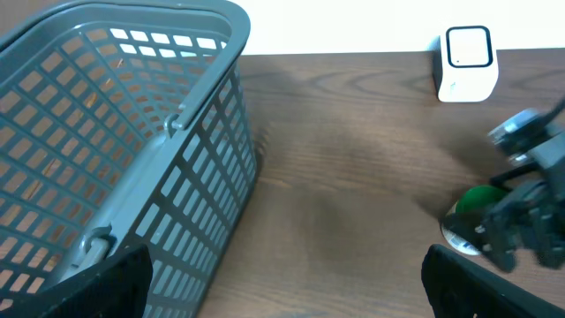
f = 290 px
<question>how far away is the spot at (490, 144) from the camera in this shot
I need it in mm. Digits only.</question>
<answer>477</answer>
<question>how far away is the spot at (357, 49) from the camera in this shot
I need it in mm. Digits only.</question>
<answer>641</answer>
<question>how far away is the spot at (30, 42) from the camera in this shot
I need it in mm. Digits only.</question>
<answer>345</answer>
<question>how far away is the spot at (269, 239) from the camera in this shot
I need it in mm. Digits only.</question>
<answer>447</answer>
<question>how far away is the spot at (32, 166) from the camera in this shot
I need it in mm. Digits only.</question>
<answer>389</answer>
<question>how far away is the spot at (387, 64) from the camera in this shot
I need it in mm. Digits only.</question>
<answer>611</answer>
